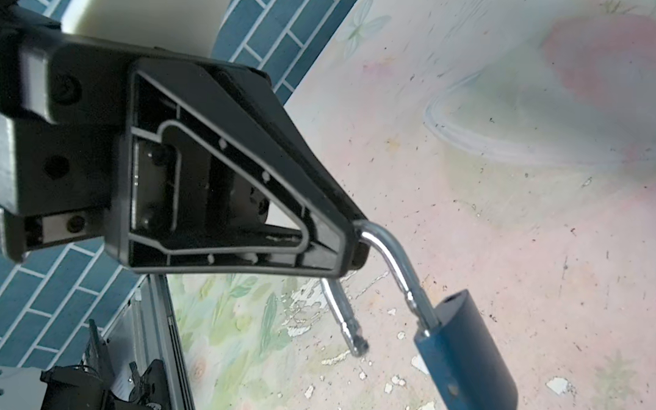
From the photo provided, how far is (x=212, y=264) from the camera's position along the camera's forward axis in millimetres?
128

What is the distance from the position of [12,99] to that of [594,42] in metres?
0.387

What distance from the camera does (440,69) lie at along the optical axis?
45.6cm

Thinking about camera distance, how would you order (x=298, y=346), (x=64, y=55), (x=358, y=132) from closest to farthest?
(x=64, y=55) < (x=298, y=346) < (x=358, y=132)

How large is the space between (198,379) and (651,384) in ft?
1.561

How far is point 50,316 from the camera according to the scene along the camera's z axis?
0.739m

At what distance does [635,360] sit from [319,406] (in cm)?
25.3

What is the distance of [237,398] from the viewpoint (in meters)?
0.453

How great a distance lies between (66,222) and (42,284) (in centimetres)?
70.8

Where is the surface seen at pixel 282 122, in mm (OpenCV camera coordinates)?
(-12, -22, 122)

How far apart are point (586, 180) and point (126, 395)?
2.161ft

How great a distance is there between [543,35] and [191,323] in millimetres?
539

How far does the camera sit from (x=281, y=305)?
47.0cm

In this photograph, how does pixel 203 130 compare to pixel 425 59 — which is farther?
pixel 425 59

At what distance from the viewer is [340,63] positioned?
62.3cm

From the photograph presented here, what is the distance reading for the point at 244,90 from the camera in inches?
4.82

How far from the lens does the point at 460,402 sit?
10.5cm

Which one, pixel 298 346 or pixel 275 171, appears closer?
pixel 275 171

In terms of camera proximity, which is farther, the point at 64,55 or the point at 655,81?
the point at 655,81

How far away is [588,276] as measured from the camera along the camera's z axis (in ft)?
0.832

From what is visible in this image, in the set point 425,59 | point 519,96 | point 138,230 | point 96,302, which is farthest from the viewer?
point 96,302

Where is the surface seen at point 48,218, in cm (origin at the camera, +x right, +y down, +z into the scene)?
(-7.7, 0.4, 12.5)

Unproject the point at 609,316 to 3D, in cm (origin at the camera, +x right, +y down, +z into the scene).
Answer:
(17.6, 6.5, 23.5)
